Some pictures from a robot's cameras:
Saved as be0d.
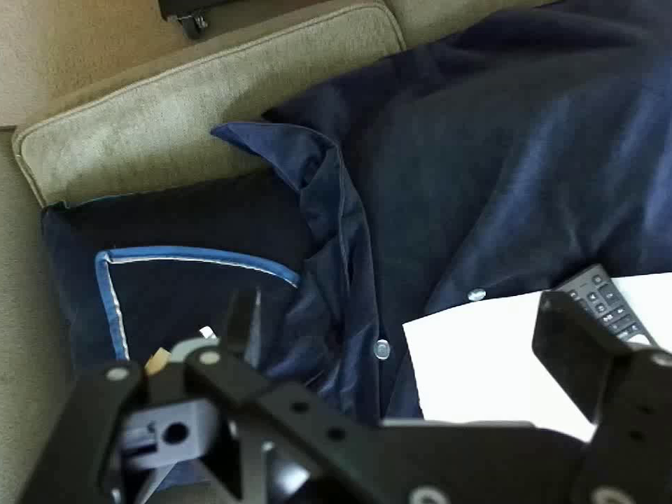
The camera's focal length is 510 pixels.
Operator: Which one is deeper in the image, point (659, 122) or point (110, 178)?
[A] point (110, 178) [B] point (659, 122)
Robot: [A] point (110, 178)
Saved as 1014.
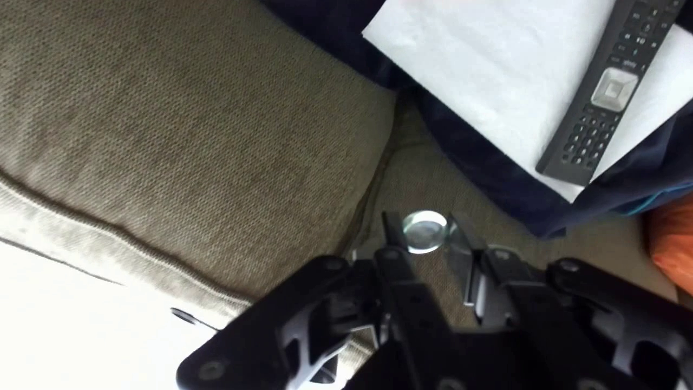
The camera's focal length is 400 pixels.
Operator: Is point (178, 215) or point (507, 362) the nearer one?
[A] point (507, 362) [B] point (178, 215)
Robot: [A] point (507, 362)
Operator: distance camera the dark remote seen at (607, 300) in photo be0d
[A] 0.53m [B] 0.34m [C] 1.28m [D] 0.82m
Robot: [A] 0.53m
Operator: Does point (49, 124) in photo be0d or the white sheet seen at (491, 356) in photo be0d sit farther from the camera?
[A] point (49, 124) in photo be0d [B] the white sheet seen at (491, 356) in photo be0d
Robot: [A] point (49, 124) in photo be0d
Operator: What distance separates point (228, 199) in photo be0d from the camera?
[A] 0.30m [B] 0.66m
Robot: [B] 0.66m
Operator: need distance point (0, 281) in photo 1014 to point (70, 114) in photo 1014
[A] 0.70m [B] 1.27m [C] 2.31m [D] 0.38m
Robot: [D] 0.38m
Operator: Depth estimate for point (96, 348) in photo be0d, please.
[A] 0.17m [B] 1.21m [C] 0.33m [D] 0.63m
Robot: [D] 0.63m
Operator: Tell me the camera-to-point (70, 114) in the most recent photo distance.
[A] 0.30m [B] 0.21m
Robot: [A] 0.30m
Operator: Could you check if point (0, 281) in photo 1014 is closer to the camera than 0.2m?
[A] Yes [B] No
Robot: [B] No
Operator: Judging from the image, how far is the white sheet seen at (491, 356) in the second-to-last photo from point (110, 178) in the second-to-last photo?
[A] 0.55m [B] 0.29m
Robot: [A] 0.55m
